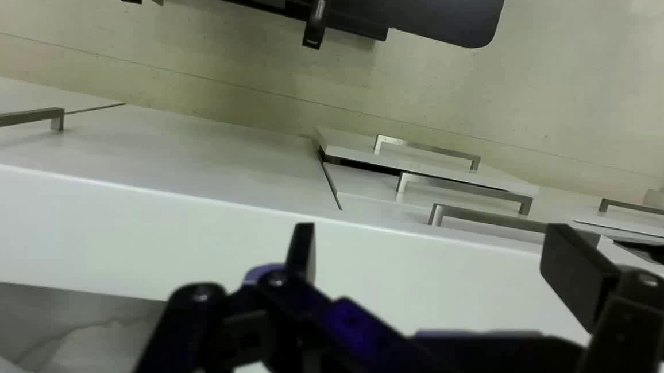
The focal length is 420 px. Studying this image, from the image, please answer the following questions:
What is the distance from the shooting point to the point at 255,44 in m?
0.840

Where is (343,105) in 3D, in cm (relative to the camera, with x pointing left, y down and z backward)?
(-2.5, -17.0, -88.5)

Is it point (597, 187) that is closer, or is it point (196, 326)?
point (196, 326)

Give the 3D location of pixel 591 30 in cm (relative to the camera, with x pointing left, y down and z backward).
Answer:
(-56.2, -33.9, -89.6)

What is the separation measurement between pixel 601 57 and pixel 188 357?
1.084 meters

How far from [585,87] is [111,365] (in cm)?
103.1

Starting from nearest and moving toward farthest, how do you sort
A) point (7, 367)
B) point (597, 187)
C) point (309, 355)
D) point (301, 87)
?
point (309, 355)
point (7, 367)
point (301, 87)
point (597, 187)

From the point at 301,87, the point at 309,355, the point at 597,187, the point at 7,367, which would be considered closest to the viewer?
the point at 309,355

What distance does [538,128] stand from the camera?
94.0 cm

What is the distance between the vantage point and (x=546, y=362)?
3.35 inches

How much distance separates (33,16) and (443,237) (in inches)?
33.24

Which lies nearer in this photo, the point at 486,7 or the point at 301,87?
the point at 486,7

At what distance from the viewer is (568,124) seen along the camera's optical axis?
3.098 feet

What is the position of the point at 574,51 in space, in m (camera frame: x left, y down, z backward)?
(-0.528, -0.294, -0.905)

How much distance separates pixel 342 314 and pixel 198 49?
2.749ft

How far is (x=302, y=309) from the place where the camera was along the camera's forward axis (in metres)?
0.097

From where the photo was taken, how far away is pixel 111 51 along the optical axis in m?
0.818

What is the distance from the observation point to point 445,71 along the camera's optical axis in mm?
889

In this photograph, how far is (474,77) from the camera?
0.898 m

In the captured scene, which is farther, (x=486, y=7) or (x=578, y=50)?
(x=578, y=50)

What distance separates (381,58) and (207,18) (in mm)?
349

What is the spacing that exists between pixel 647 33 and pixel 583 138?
25.7 cm

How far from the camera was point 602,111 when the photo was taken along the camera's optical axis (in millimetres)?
945
